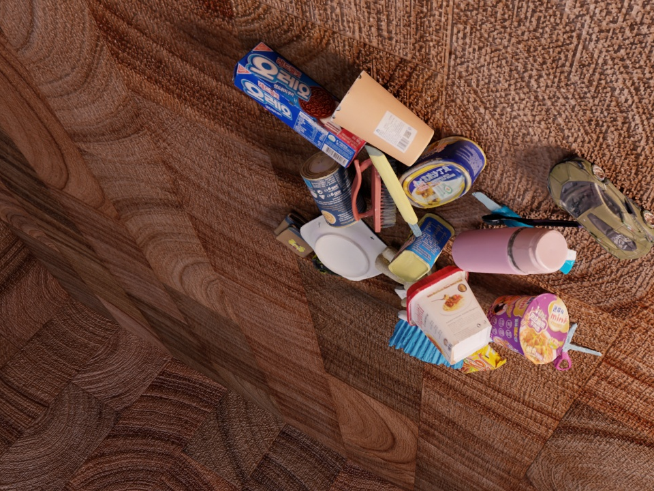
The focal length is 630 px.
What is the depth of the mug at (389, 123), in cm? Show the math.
Edges: (345, 94), (424, 149)
Physical size across the view ≈ 12.8 cm
Size in the image = √((424 − 345)² + (149 − 94)²) = 96 px
Depth = focal length × physical size ÷ size in the image = 630 × 12.8 ÷ 96 = 84.0 cm
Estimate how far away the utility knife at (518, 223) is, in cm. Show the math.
Edges: (473, 192), (573, 265)
Physical size across the view ≈ 17.7 cm
Size in the image = √((573 − 473)² + (265 − 192)²) = 124 px
Depth = focal length × physical size ÷ size in the image = 630 × 17.7 ÷ 124 = 89.9 cm
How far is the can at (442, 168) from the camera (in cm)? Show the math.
Edges: (474, 141), (413, 206)
Physical size across the view ≈ 12.4 cm
Size in the image = √((474 − 413)² + (206 − 141)²) = 89 px
Depth = focal length × physical size ÷ size in the image = 630 × 12.4 ÷ 89 = 87.8 cm
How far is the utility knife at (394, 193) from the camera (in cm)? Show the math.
Edges: (371, 146), (420, 235)
Physical size across the view ≈ 14.6 cm
Size in the image = √((420 − 371)² + (235 − 146)²) = 102 px
Depth = focal length × physical size ÷ size in the image = 630 × 14.6 ÷ 102 = 90.2 cm
